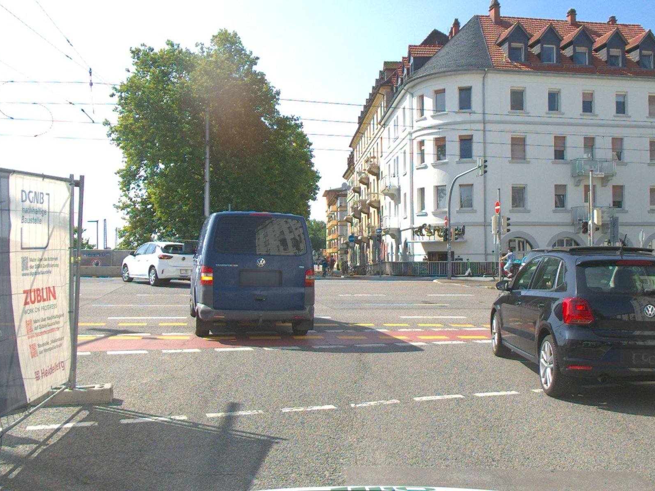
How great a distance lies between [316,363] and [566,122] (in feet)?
148

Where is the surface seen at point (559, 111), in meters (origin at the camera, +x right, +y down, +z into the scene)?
(17.25, -9.50, 48.51)

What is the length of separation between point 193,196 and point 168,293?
1017 inches

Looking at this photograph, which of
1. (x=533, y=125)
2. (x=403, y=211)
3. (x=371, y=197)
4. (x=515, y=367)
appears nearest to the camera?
(x=515, y=367)

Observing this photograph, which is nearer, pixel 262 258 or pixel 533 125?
pixel 262 258

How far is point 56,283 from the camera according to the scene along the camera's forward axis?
18.9 feet

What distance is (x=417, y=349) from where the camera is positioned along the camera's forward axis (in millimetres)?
9693

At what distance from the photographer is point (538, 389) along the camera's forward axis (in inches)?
274

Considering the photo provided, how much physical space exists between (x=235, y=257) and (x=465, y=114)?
133 ft

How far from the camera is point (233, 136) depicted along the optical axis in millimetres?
44872

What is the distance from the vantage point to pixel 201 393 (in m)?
6.65

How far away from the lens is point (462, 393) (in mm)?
6863

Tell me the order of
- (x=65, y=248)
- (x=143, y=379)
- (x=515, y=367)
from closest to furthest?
(x=65, y=248)
(x=143, y=379)
(x=515, y=367)

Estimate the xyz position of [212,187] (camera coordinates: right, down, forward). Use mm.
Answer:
(-7965, -3801, 45898)

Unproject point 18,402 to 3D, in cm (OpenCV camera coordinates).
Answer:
(-222, 108, 483)

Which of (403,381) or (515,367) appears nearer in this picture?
(403,381)

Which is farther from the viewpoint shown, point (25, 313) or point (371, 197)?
point (371, 197)

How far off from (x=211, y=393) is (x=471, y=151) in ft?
143

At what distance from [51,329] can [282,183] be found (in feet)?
137

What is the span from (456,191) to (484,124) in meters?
5.00

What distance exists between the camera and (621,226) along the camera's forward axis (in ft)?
161

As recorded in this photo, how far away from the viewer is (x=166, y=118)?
43.4 m

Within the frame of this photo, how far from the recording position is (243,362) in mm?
8300
